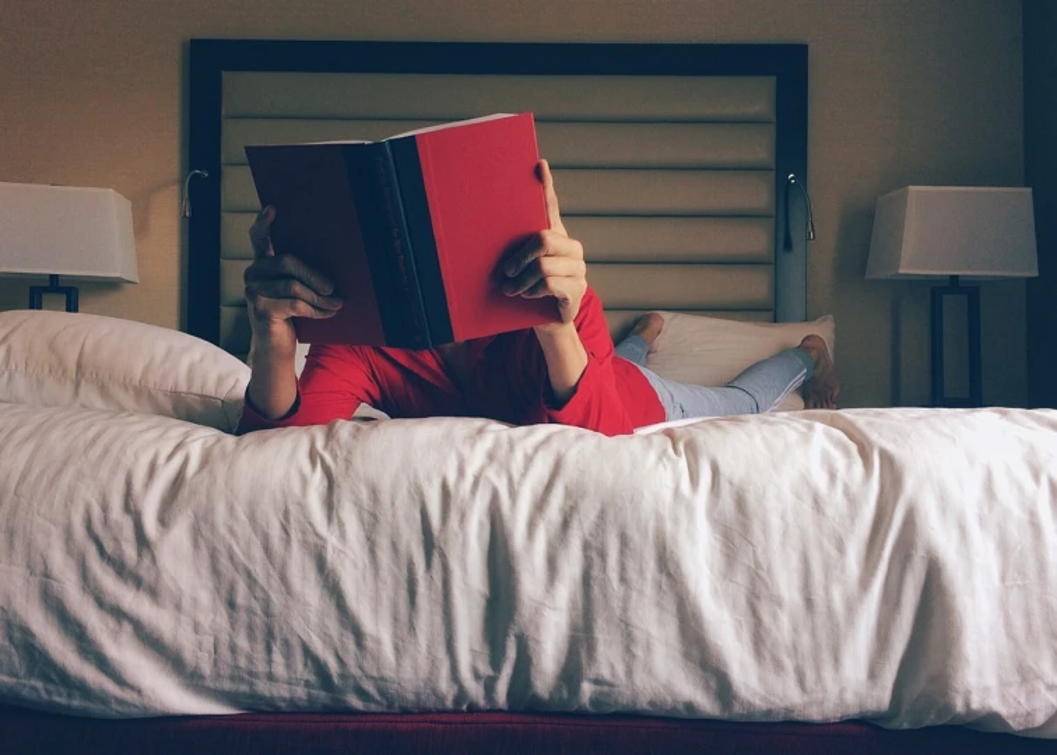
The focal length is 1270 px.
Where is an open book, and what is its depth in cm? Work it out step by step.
Position in the image: (411, 228)
Edges: (263, 206), (543, 228)
Size in the image = √((543 - 263)² + (228 - 206)²) = 281 px
Real size ≈ 32.1 cm
Distance = focal length · real size / size in the image = 1270 · 32.1 / 281 = 145.1 cm
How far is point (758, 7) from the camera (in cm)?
304.2
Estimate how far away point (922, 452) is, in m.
1.352
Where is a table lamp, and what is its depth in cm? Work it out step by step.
Position in the image: (954, 256)
Edges: (951, 404), (954, 186)
Size in the image = √((954 - 951)² + (404 - 186)²) = 218 px
Real size ≈ 47.0 cm
Distance = focal length · real size / size in the image = 1270 · 47.0 / 218 = 273.8 cm
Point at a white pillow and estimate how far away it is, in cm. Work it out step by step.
Position in the image: (727, 348)
Edges: (646, 357), (833, 343)
Size in the image = √((833 - 646)² + (357 - 343)²) = 188 px
Real size ≈ 40.8 cm
Distance = focal length · real size / size in the image = 1270 · 40.8 / 188 = 275.6 cm
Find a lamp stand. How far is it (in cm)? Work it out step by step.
Position in the image: (940, 344)
Edges: (955, 276), (958, 407)
Size in the image = √((958 - 955)² + (407 - 276)²) = 131 px
Real size ≈ 29.3 cm
Distance = focal length · real size / size in the image = 1270 · 29.3 / 131 = 284.1 cm
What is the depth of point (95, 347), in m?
1.730
